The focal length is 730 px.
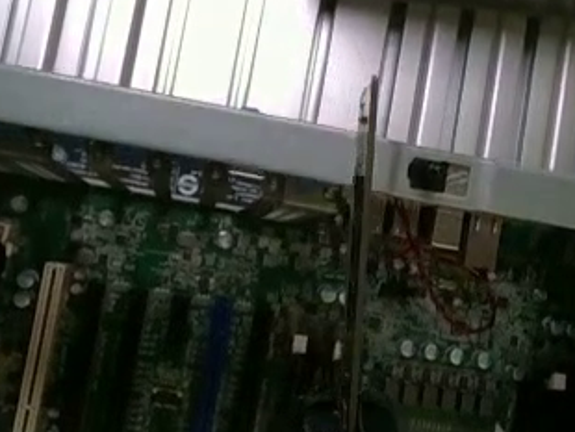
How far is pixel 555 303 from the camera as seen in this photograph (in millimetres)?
390

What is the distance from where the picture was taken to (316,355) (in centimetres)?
36.2

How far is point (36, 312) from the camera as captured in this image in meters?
0.338

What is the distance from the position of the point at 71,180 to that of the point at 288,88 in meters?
0.126

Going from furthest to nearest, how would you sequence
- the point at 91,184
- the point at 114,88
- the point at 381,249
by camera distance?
1. the point at 381,249
2. the point at 91,184
3. the point at 114,88

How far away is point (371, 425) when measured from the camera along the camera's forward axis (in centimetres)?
14.0

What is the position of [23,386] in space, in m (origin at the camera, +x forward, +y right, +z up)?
(0.334, -0.121, -0.078)

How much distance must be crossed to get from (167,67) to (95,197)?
0.079 m

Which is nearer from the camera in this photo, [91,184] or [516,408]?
[91,184]

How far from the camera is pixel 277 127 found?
0.713 feet

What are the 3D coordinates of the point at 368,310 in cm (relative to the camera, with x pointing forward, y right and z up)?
(37.4, 4.1, -4.8)

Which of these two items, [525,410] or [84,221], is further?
[525,410]

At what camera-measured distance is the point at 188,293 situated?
1.185ft

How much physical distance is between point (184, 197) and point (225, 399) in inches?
4.08

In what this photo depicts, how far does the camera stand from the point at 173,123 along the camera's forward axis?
21.2 cm

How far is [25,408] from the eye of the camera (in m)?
0.334

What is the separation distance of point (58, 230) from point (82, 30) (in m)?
0.105

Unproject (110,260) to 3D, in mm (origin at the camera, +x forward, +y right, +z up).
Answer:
(356, -86, -22)

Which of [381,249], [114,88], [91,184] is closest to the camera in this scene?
[114,88]

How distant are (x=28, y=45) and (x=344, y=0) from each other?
0.552 feet

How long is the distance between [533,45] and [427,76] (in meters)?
0.067

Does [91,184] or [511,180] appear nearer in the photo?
[511,180]

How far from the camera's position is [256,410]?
1.186ft
